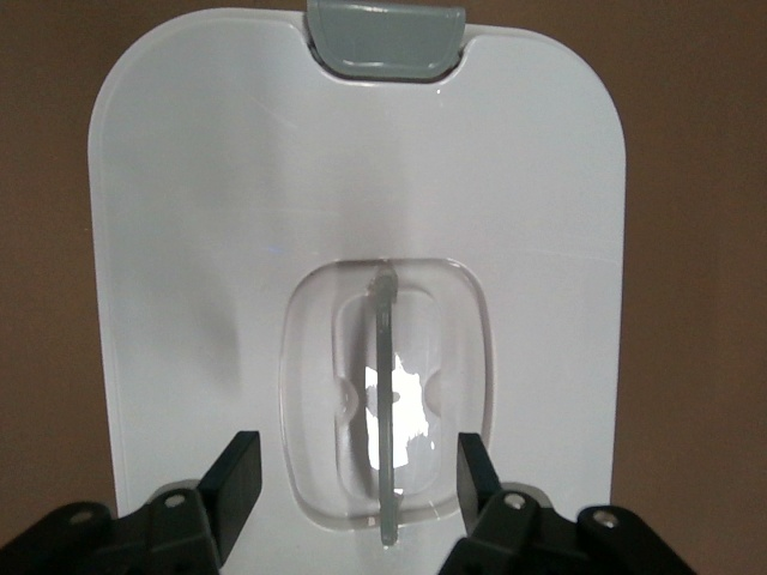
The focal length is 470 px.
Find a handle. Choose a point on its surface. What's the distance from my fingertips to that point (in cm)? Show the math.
Where the fingertips would meet: pixel (358, 468), depth ~ 16.4 cm
Handle: pixel (384, 361), depth ~ 20.6 cm
Forward = object depth - fingertip depth = 20.6 - 16.4 = 4.2 cm
Right of the fingertips ~ 0.9 cm
Down from the fingertips ~ -3.2 cm
Straight-line distance = sqrt(forward**2 + right**2 + down**2) = sqrt(4.2**2 + 0.9**2 + (-3.2)**2) = 5.4 cm
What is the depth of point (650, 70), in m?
0.381
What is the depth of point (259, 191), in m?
0.188
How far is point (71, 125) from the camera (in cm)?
30.7
